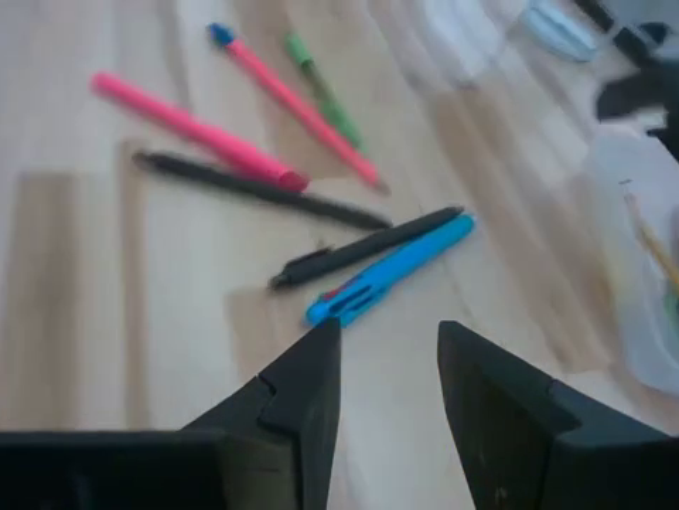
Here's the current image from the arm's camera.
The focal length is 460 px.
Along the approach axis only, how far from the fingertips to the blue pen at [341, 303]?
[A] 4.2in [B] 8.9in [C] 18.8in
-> A
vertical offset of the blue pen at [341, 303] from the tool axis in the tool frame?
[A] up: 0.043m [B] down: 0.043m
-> B
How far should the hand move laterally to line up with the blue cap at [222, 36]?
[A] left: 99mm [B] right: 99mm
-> A
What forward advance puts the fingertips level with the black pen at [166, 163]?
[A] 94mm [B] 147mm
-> B
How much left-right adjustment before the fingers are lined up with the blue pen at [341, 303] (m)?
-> left: 0.014m
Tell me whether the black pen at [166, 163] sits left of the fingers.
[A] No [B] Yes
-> B
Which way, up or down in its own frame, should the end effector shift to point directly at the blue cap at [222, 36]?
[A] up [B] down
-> A
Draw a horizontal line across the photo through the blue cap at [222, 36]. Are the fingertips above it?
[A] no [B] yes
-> A
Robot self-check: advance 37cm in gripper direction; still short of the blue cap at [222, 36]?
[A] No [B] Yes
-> A
